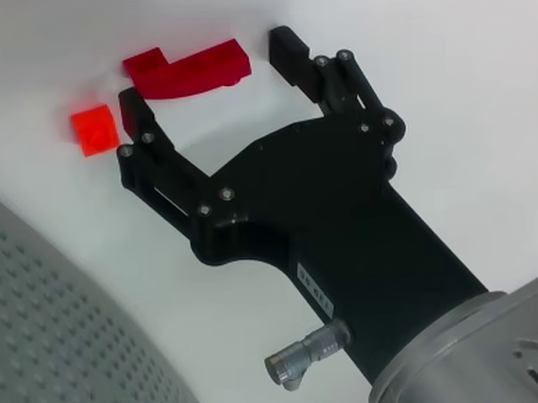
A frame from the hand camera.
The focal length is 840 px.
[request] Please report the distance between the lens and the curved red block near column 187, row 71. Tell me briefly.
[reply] Roughly 327 millimeters.
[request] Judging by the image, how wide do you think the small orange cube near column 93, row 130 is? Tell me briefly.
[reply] Around 16 millimeters across.
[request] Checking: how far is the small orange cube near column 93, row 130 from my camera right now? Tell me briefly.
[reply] Approximately 333 millimeters.
